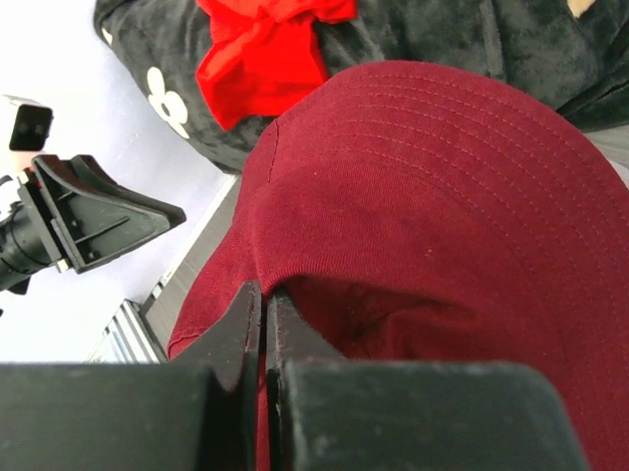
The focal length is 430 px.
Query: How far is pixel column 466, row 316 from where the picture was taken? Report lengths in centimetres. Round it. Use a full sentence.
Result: The estimated depth of pixel column 466, row 316 from the camera is 14 cm.
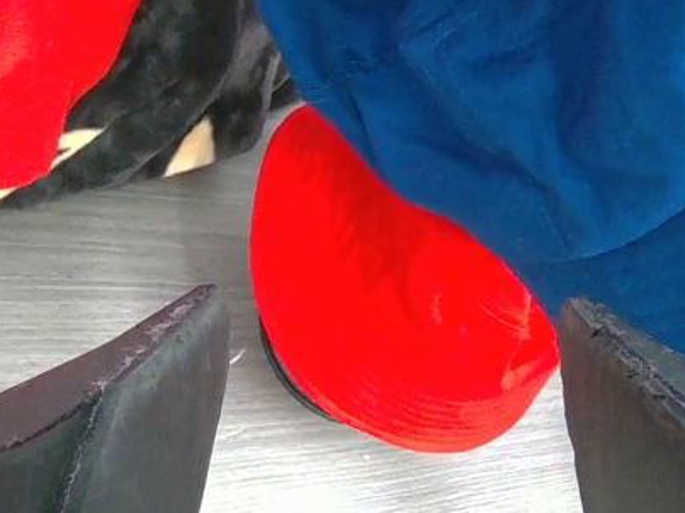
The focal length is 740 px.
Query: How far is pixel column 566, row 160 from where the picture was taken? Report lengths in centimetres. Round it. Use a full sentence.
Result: The estimated depth of pixel column 566, row 160 from the camera is 15 cm.
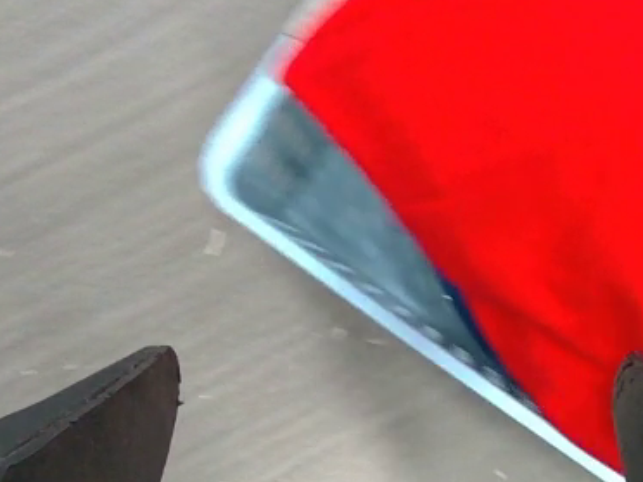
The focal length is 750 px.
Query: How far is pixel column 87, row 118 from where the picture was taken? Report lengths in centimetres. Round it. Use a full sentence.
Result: The estimated depth of pixel column 87, row 118 from the camera is 38 cm.
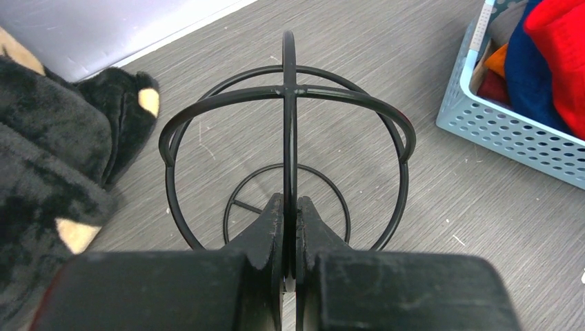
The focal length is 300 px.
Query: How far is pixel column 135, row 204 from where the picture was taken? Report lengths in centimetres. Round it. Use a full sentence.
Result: The estimated depth of pixel column 135, row 204 from the camera is 34 cm.
